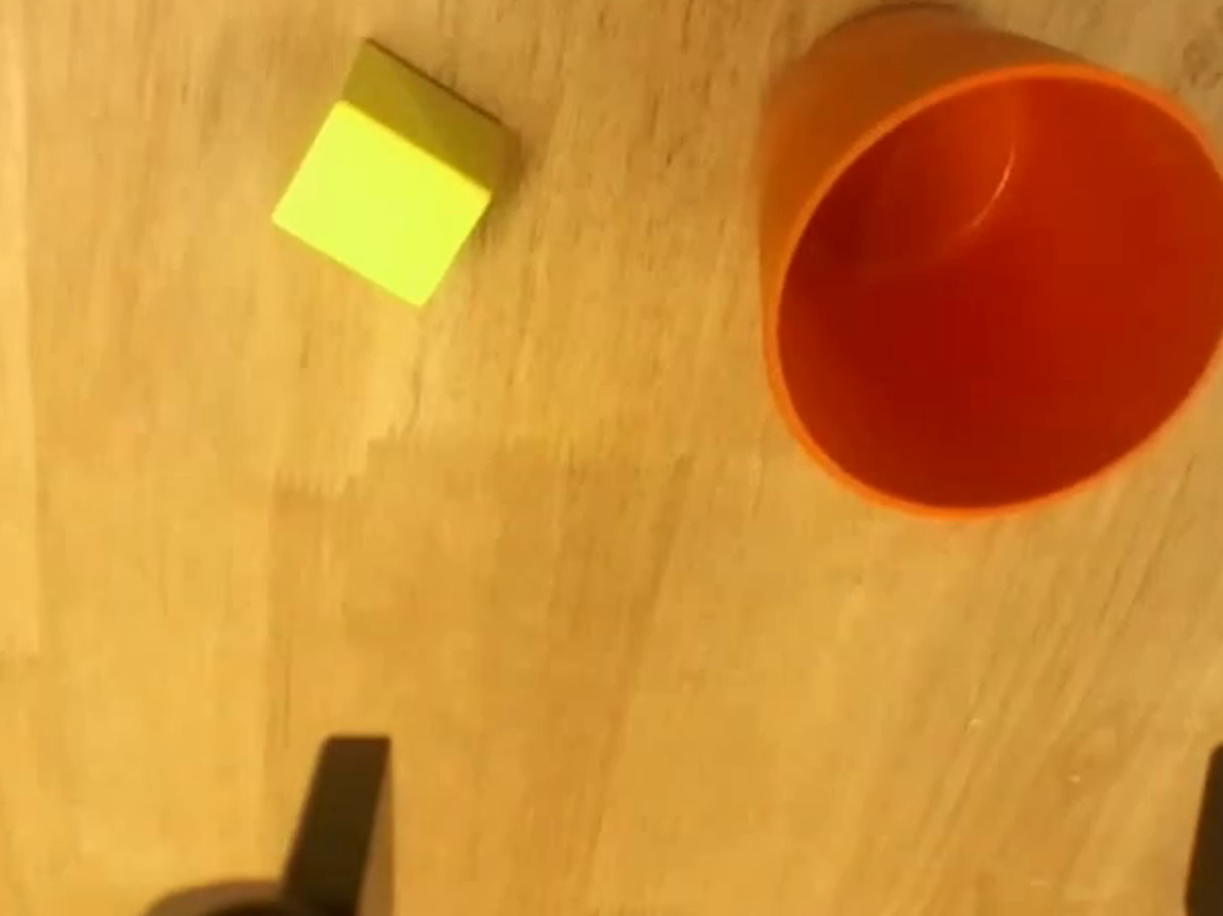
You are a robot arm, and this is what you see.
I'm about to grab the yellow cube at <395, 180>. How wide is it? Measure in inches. 1.3 in
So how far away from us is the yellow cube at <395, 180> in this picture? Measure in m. 0.284 m
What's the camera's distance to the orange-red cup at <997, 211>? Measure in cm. 30.9 cm
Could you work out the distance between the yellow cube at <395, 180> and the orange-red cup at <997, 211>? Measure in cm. 12.4 cm
